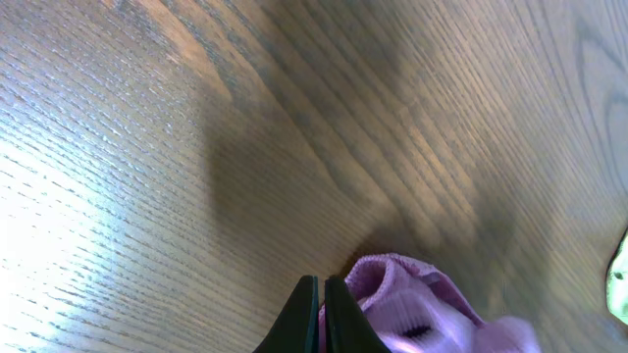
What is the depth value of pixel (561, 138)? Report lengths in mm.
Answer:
About 297 millimetres from the camera.
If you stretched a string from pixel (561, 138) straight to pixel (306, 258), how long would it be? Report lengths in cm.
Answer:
Somewhere around 27.3 centimetres.
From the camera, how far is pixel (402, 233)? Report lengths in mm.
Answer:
About 224 millimetres from the camera.
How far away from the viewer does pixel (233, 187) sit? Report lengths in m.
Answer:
0.166 metres, roughly.
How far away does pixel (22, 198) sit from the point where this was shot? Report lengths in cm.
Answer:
About 12.9 centimetres from the camera.
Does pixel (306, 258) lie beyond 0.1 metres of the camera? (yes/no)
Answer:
yes
